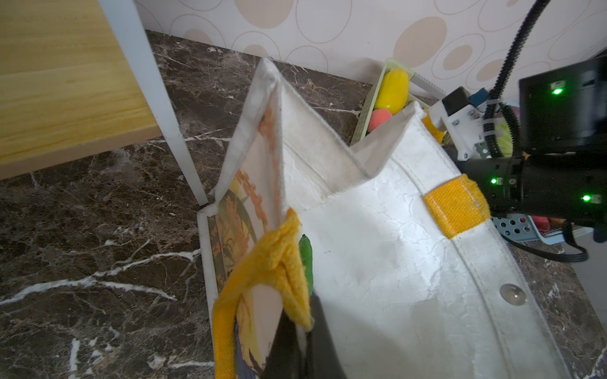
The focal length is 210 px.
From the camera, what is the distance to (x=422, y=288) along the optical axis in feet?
0.704

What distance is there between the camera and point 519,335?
171 millimetres

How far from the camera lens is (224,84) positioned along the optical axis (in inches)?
15.15

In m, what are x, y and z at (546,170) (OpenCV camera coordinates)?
(0.226, -0.017, 0.194)

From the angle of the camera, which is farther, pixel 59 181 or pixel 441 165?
pixel 59 181

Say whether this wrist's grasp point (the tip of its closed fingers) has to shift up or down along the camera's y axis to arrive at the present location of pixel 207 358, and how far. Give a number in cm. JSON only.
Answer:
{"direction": "down", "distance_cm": 12.4}

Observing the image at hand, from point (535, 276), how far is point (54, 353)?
29.98 inches

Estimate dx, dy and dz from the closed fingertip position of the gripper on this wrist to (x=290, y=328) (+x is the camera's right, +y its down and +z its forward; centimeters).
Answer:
(-0.3, -0.6, -2.0)

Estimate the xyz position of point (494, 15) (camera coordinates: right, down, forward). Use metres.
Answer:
(0.382, -0.323, 0.416)

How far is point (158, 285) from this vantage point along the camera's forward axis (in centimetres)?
24.8

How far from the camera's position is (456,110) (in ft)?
0.842

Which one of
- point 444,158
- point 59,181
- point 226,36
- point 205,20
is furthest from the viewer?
point 226,36

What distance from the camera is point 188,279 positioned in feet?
0.848

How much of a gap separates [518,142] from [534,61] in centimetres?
51.5

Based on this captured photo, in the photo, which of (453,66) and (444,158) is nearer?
(444,158)

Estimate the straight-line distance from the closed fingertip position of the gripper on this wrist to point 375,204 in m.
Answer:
0.138

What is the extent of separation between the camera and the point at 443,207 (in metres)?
0.181

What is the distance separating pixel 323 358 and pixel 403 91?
0.417 m

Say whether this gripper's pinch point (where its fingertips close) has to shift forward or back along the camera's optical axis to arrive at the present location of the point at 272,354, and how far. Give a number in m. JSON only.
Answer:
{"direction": "back", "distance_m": 0.029}

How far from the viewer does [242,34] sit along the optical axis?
415mm

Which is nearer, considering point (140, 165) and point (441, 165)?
point (441, 165)

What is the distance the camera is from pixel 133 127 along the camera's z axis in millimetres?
142

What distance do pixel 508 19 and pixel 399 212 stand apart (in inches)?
20.45

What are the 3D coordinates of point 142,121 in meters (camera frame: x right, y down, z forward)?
(-0.108, -0.044, 0.145)

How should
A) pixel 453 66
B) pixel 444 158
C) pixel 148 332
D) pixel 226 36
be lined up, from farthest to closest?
1. pixel 453 66
2. pixel 226 36
3. pixel 148 332
4. pixel 444 158

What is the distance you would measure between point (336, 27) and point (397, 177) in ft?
1.223

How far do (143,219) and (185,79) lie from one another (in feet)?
0.773
